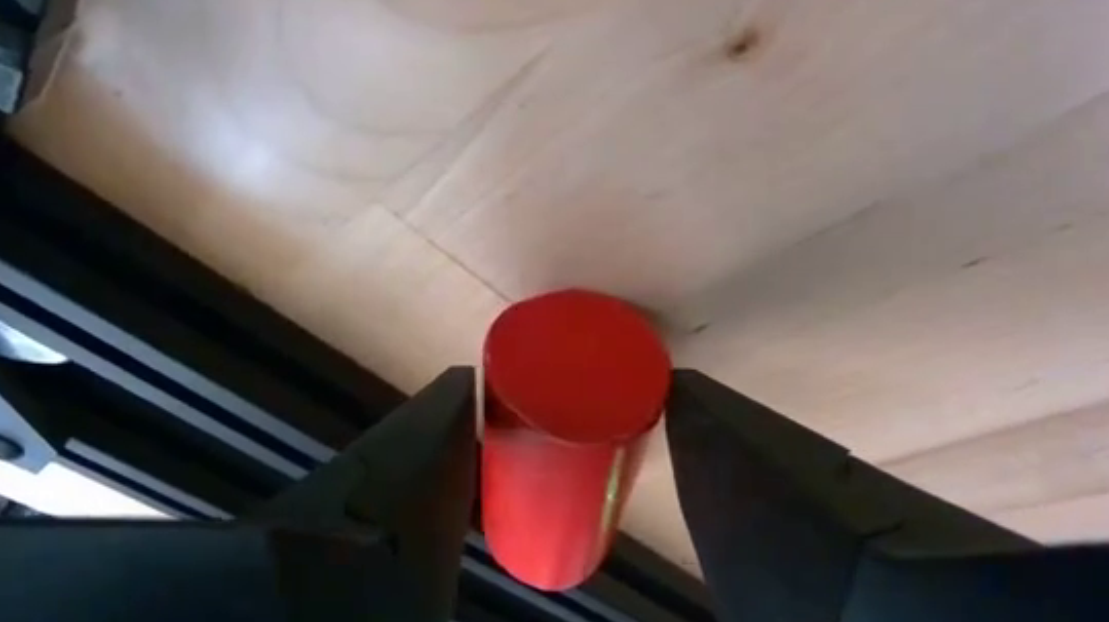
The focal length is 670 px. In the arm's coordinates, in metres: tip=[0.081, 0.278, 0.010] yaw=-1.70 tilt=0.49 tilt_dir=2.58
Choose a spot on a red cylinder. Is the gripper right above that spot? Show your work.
Red cylinder: at (578, 362)
Spot straight below the gripper: (551, 400)
Offset right in the image ~ 0.004 m
Offset up in the image ~ 0.010 m
Image right, in the arm's axes = (cos(yaw), sin(yaw)) = (cos(-1.70), sin(-1.70)) = (-0.129, -0.992)
Image up, in the arm's axes = (-sin(yaw), cos(yaw)) = (0.992, -0.129)
Move = offset right * image right + offset up * image up = 0.004 * (-0.129, -0.992) + 0.010 * (0.992, -0.129) = (0.009, -0.005) m
Goal = tip + move = (0.081, 0.278) + (0.009, -0.005) = (0.090, 0.273) m
Length of the move = sqrt(0.009**2 + (-0.005)**2) = 0.010 m
Lined up (within 0.02 m)? 0.010 < 0.02, so yes
